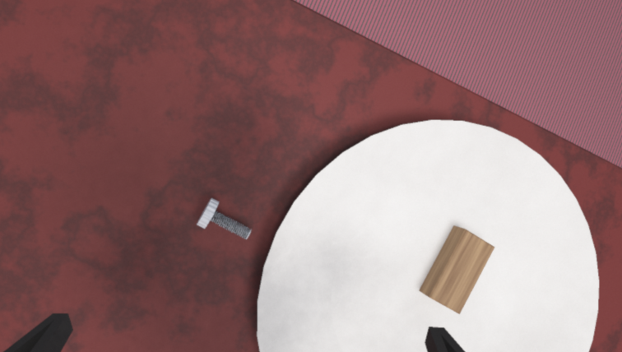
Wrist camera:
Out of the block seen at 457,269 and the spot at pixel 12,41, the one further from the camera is the block seen at 457,269.
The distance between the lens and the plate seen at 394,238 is 11.7 in.
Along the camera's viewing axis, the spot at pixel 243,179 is 10.8 in out.
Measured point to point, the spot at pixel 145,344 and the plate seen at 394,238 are 7.2 in apart.
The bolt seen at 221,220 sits 10.3 in from the camera.
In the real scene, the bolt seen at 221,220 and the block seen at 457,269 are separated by 6.5 in, point to point.
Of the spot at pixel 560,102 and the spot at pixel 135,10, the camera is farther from the spot at pixel 560,102.
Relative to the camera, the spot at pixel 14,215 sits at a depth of 9.6 in.
